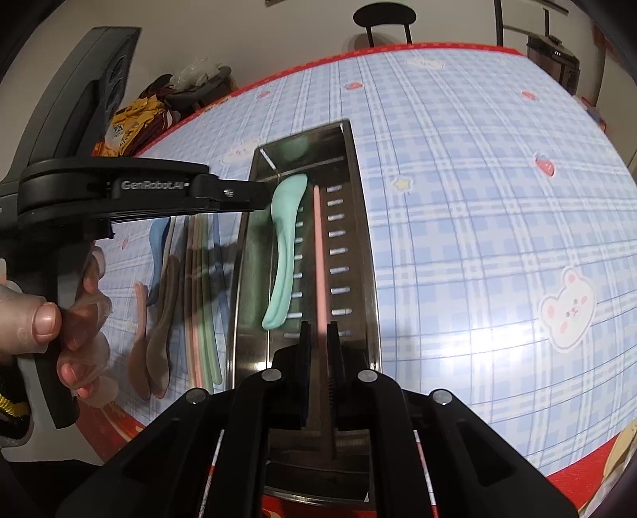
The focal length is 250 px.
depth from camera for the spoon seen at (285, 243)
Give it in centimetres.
20.0 centimetres
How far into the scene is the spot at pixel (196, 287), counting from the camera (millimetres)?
228 millimetres
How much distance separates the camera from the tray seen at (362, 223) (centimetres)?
14.7 centimetres
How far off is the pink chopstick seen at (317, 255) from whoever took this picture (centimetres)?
19.2 centimetres
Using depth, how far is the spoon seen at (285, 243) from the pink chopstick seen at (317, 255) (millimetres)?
30 millimetres
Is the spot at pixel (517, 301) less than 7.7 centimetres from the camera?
no
